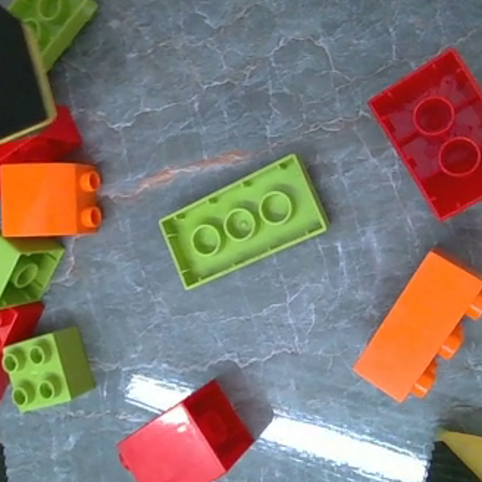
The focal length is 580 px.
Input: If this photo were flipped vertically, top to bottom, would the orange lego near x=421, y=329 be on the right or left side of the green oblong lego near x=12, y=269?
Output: right
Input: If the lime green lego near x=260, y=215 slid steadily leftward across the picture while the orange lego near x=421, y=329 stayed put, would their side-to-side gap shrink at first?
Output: no
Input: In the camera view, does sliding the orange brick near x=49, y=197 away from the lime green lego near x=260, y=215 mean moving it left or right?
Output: left
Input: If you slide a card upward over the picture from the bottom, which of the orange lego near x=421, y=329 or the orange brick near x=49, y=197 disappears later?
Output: the orange brick
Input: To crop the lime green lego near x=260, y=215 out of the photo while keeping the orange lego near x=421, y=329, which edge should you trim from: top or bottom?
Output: top
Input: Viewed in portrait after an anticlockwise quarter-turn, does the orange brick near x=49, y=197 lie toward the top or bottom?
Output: bottom
